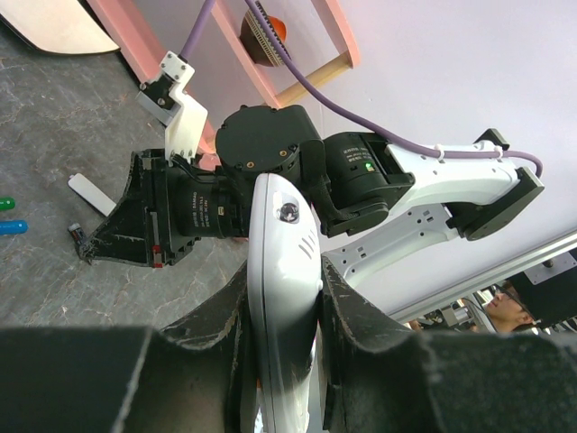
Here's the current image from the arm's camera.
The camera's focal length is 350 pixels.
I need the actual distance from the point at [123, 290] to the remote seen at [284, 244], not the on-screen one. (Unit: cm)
32.8
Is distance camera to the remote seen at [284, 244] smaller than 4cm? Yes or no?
no
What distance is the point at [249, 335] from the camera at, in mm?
96
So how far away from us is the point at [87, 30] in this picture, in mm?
521
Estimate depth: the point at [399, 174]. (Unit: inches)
12.1
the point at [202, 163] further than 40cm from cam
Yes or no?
yes
